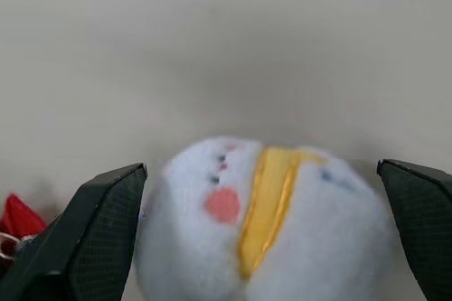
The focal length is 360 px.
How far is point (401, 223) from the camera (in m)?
0.085
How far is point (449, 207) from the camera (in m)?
0.071
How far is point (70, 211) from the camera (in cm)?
6.9
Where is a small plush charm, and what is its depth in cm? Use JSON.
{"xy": [264, 241], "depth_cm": 7.8}
